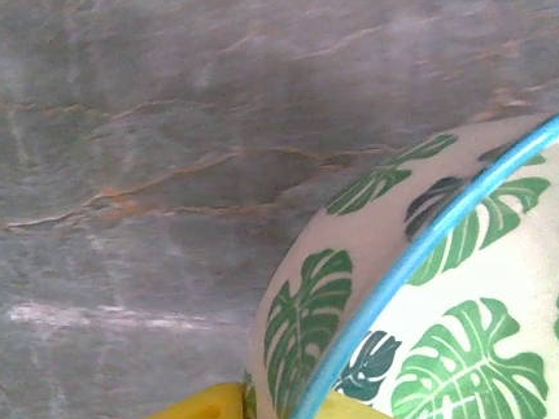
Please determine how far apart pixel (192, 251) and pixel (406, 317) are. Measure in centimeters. About 6.1 centimetres
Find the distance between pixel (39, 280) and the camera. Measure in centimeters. About 13.3 centimetres
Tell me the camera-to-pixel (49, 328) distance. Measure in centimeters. About 13.8 centimetres
